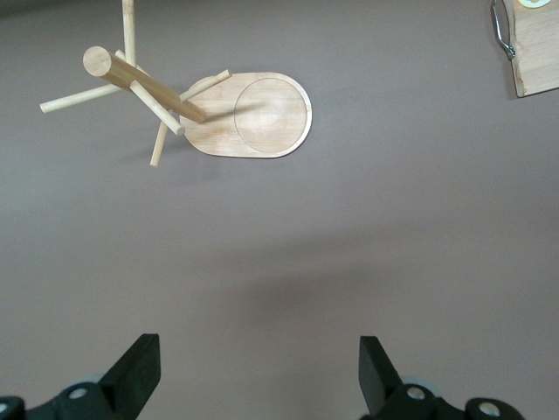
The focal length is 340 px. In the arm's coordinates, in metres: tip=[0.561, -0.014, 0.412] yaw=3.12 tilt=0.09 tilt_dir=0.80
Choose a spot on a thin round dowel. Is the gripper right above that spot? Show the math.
Thin round dowel: pixel (138, 89)
Going straight down, the gripper lands at: (291, 212)
Gap right in the image ≈ -0.132 m
Gap up in the image ≈ 0.155 m
Image right, in the arm's axes = (cos(yaw), sin(yaw)) = (cos(3.12), sin(3.12)) = (-1.000, 0.022)
Image up, in the arm's axes = (-sin(yaw), cos(yaw)) = (-0.022, -1.000)
Move = gap right × image right + gap up × image up = -0.132 × (-1.000, 0.022) + 0.155 × (-0.022, -1.000) = (0.129, -0.158) m
Target = tip + move = (0.561, -0.014) + (0.129, -0.158) = (0.690, -0.172) m
Distance to move = √(0.129² + (-0.158)²) = 0.204 m
Lined up (within 0.02 m)? 0.204 ≥ 0.02, so no
